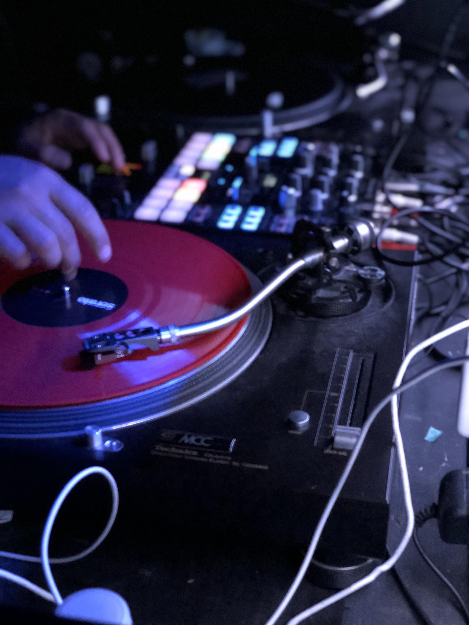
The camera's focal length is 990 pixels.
### How far is the dj mixer at 246,184 from me, looking through this camera (cm)? Roughly is fine.
121 cm

